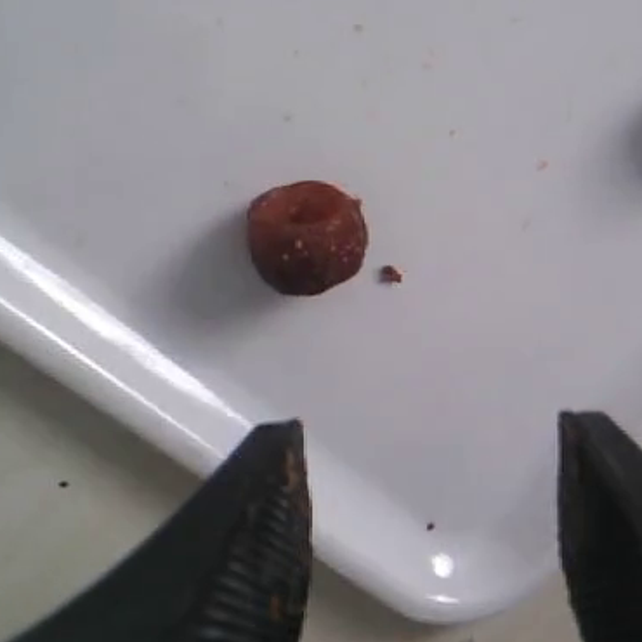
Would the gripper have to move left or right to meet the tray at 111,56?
From what I can see, left.

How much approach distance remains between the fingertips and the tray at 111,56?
3 in.

